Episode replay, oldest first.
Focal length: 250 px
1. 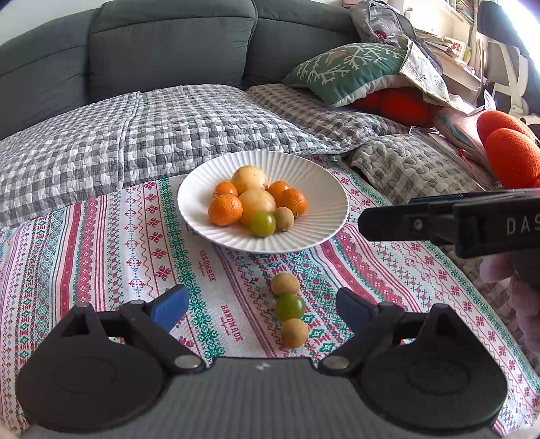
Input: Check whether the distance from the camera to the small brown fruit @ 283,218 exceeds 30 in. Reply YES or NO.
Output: NO.
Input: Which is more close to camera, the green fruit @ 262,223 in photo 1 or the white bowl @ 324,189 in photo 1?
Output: green fruit
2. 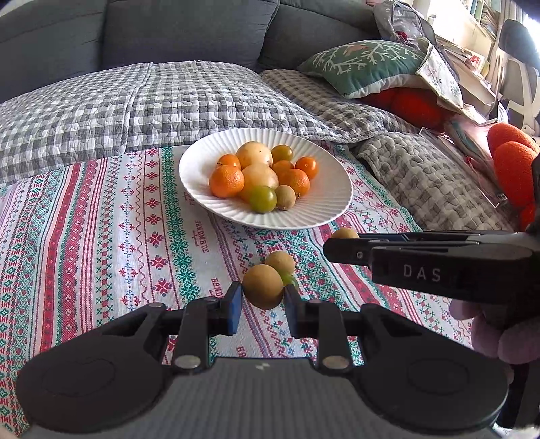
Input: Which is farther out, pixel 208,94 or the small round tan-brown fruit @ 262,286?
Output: pixel 208,94
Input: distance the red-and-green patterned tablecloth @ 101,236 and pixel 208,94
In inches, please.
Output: 12.3
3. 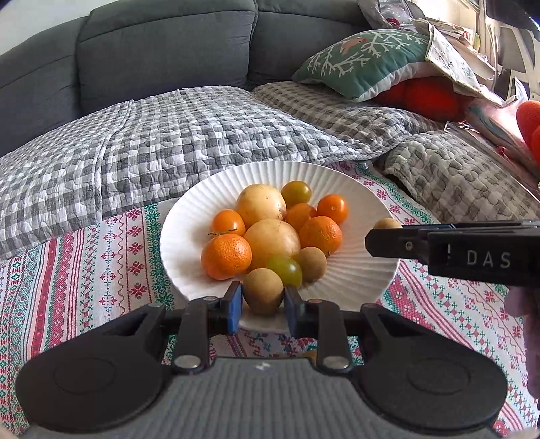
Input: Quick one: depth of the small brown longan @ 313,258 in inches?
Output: 7.4
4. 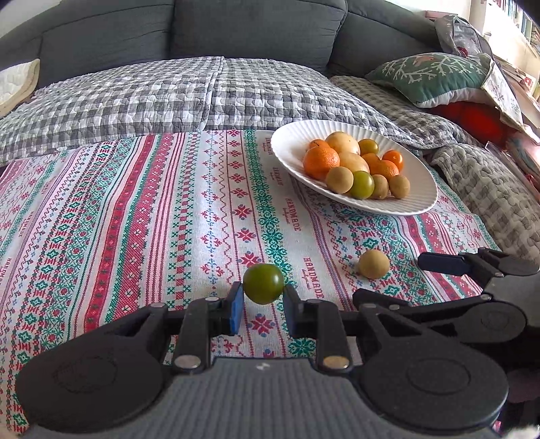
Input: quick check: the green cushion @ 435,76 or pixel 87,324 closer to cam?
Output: pixel 87,324
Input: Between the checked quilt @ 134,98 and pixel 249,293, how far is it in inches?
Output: 14.2
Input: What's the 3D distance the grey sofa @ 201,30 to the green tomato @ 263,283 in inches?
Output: 34.1
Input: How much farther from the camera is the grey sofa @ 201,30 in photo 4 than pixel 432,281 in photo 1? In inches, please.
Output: 14.2
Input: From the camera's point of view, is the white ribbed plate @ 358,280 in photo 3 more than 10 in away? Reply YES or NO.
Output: NO.
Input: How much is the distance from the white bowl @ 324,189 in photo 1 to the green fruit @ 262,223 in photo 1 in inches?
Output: 4.8
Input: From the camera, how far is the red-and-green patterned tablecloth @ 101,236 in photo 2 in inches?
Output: 9.1
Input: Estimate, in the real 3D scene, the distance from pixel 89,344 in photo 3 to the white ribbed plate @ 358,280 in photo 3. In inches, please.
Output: 6.9
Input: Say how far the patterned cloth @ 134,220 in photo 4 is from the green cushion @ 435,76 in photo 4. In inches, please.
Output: 25.7
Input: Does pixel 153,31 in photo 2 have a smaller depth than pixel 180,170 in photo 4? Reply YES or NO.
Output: NO.
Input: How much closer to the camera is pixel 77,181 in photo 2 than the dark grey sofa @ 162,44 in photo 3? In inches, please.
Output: 10.3
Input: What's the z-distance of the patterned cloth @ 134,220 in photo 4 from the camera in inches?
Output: 8.4
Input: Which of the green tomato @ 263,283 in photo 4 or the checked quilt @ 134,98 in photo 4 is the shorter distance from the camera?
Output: green tomato
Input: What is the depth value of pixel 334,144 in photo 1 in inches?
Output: 17.6
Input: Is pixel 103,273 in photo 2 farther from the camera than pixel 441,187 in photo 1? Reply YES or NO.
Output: NO.
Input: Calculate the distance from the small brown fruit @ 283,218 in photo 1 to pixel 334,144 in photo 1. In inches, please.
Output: 10.0
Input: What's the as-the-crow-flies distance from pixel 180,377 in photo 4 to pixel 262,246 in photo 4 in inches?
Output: 6.6
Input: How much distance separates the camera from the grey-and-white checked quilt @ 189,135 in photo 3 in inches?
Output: 12.7
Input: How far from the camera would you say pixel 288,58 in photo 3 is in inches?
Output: 26.4
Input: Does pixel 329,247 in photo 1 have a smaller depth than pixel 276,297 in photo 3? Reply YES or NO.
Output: NO.
